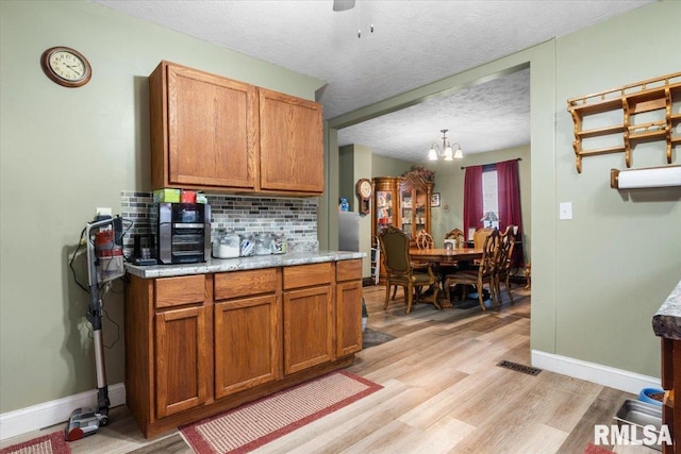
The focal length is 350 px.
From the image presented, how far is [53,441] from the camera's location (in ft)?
5.88

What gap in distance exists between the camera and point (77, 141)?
209 centimetres

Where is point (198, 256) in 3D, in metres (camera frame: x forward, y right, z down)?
(2.15, -0.88, 0.18)

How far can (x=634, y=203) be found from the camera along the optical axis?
7.35 feet

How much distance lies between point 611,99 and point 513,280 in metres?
5.01

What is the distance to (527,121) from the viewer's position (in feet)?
16.2

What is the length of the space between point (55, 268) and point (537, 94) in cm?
347

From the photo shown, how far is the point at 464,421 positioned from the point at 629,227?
5.40 feet

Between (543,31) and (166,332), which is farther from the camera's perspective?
(543,31)

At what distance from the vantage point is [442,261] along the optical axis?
4.46 meters

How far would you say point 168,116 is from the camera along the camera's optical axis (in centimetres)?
214

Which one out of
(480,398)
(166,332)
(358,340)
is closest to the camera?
(166,332)

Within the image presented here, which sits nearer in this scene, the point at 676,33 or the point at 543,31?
the point at 676,33

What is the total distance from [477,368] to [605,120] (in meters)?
1.97

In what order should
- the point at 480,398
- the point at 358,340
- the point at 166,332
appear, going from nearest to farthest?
the point at 166,332
the point at 480,398
the point at 358,340

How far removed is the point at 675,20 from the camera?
2092 mm

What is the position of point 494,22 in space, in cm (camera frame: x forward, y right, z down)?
(237, 105, -139)

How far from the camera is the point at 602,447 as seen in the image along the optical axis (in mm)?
1686

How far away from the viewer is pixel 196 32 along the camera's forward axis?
2.47 m

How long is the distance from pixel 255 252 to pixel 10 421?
1621 mm

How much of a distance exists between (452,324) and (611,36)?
285 cm

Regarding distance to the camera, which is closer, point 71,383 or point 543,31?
point 71,383

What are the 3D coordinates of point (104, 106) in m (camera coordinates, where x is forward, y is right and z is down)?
(2.19, -1.49, -0.76)
